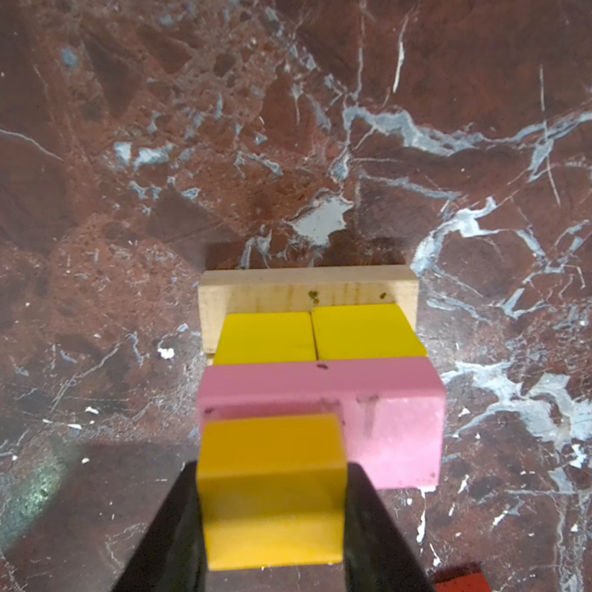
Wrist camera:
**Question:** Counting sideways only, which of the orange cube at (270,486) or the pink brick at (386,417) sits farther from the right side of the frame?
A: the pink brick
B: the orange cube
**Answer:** B

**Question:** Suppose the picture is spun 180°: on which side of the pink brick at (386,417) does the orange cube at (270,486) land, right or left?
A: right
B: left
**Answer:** A

